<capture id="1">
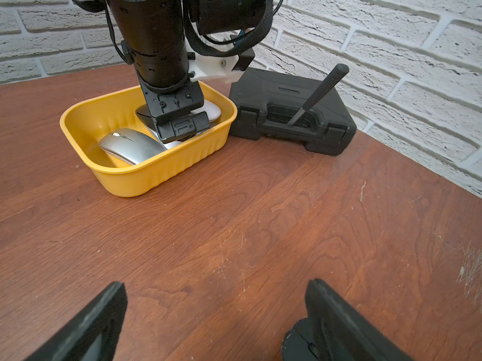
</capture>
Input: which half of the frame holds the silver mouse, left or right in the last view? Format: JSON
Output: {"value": "left"}
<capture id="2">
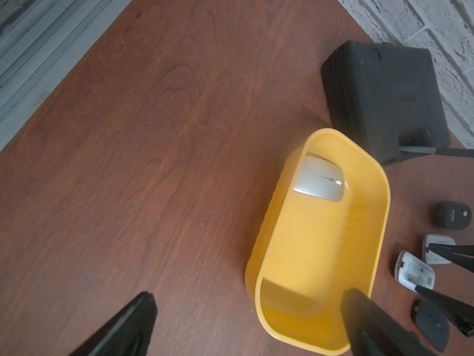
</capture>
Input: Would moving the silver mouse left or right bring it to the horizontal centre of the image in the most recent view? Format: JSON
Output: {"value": "left"}
